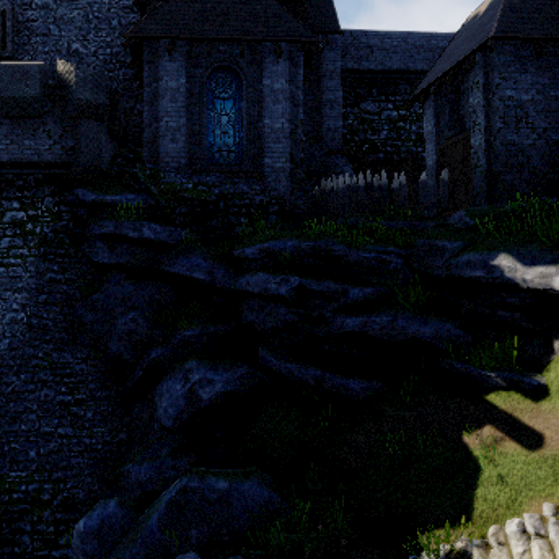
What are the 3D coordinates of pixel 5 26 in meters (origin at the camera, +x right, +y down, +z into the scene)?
(-12.69, -11.72, 22.57)

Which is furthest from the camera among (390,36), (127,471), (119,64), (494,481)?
(390,36)

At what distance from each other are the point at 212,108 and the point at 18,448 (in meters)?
13.8

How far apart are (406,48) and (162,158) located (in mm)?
21031

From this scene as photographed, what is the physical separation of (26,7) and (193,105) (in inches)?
453

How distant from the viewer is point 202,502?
12.2m

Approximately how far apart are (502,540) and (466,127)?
14553 mm

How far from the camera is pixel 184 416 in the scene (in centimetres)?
1541

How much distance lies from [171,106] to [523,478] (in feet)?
50.6

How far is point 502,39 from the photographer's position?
55.3ft

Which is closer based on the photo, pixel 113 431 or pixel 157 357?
pixel 157 357

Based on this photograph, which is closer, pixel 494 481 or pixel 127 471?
pixel 494 481

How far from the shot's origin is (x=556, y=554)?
8.40 m

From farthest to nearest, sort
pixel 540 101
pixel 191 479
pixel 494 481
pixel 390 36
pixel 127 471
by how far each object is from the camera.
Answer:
pixel 390 36, pixel 540 101, pixel 127 471, pixel 191 479, pixel 494 481

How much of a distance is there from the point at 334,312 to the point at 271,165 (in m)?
7.46

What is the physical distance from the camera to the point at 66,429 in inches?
713

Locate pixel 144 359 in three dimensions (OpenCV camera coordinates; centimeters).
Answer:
(-445, 251, 1710)

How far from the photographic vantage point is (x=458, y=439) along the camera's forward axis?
11.7 m

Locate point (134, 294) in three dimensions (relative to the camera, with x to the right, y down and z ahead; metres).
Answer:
(-4.98, 0.42, 17.66)

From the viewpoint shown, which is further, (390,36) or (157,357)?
(390,36)

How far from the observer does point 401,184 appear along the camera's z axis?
56.7 feet

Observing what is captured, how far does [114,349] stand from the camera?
17.6 meters

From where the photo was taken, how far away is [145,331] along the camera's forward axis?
17610 mm
